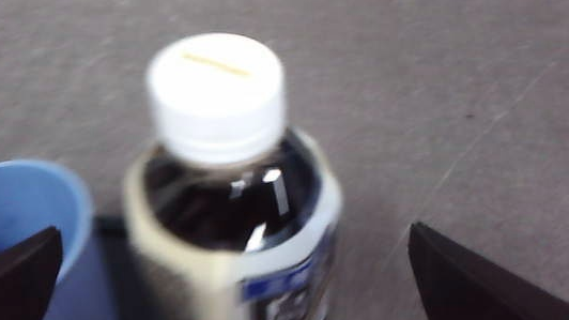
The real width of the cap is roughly 3.2 cm.
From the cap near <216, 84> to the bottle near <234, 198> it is 2.9 cm.
